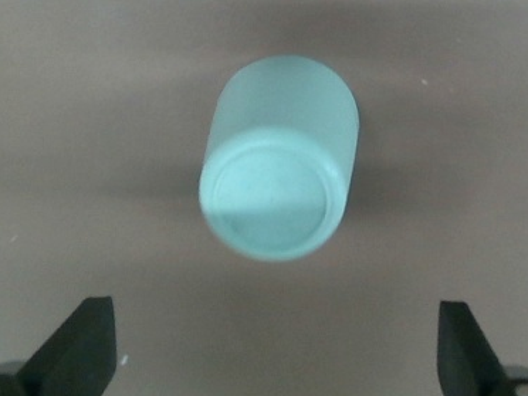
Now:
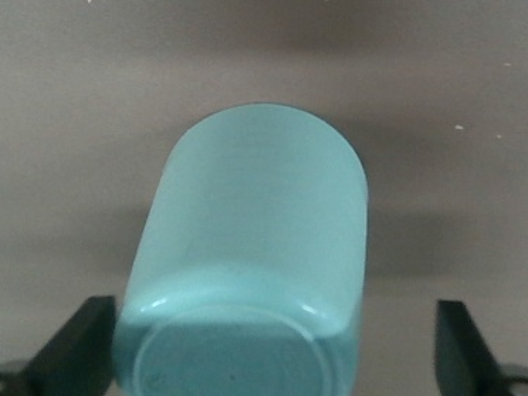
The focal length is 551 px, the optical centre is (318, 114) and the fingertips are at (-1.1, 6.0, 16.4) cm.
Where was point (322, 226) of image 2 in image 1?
[329, 123]
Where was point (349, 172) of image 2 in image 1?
[347, 102]
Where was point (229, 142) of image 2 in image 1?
[267, 71]
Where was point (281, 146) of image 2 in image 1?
[303, 74]
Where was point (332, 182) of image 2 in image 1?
[336, 103]
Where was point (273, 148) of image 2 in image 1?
[297, 77]
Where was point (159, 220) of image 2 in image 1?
[222, 114]
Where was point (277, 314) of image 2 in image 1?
[301, 157]
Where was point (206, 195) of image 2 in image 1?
[254, 98]
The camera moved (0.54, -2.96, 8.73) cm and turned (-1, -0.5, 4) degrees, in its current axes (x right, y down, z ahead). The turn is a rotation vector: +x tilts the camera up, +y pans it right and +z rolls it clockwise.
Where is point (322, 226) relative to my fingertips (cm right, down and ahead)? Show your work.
Match in image 1: (329, 123)
Lens distortion: small
Corrected for the turn = (329, 123) rotated by (1, 0.5, -4) degrees = (334, 112)
Disparity in y = 112 − 226 = -114 px
Pixels from centre = 112 − 114 = -2 px
Depth = (focal length × move down − pixels from centre × move ahead) ÷ disparity = (551 × (-2.96) − (-2) × 8.73) ÷ (-114) = (-1630.96 − (-17.46)) ÷ (-114) = -1613.5 ÷ (-114) = 14.2 cm
Right of the camera = (x − centre x) × depth ÷ focal length = (322 − 318) × 14.2 ÷ 551 = 0.1 cm
Down from the camera = (y − centre y) × depth ÷ focal length = (226 − 114) × 14.2 ÷ 551 = 2.9 cm
From the fingertips = (right, down, depth) − fingertips = (0.1, 2.9, 14.2) − (-1.1, 6.0, 16.4) = (1.2, -3.1, -2.2) cm
Would closing now pinch that exact spot? no
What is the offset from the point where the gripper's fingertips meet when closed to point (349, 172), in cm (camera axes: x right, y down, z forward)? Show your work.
Match in image 1: (347, 102)
Lens distortion: small
Corrected for the turn = (347, 102) rotated by (1, 0.5, -4) degrees = (351, 90)
Disparity in y = 90 − 172 = -82 px
Pixels from centre = 90 − 114 = -24 px
Depth = (focal length × move down − pixels from centre × move ahead) ÷ disparity = (551 × (-2.96) − (-24) × 8.73) ÷ (-82) = (-1630.96 − (-209.52)) ÷ (-82) = -1421.44 ÷ (-82) = 17.3 cm
Right of the camera = (x − centre x) × depth ÷ focal length = (349 − 318) × 17.3 ÷ 551 = 1.0 cm
Down from the camera = (y − centre y) × depth ÷ focal length = (172 − 114) × 17.3 ÷ 551 = 1.8 cm
From the fingertips = (right, down, depth) − fingertips = (1.0, 1.8, 17.3) − (-1.1, 6.0, 16.4) = (2.1, -4.2, 0.9) cm
Would closing now pinch that exact spot? no
